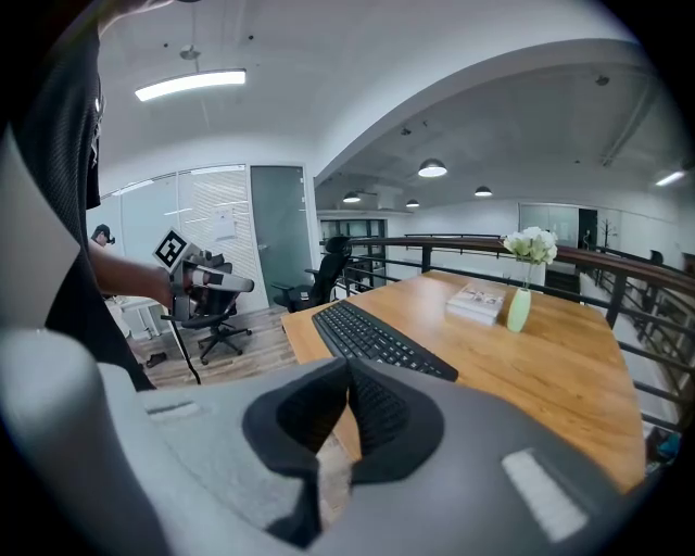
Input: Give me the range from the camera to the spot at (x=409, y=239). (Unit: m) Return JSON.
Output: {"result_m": 1.33}
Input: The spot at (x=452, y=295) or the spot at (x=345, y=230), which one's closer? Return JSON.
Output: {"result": "spot at (x=452, y=295)"}
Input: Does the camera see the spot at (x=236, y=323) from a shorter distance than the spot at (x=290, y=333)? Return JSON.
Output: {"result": false}
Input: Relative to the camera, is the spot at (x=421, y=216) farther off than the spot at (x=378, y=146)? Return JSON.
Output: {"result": true}
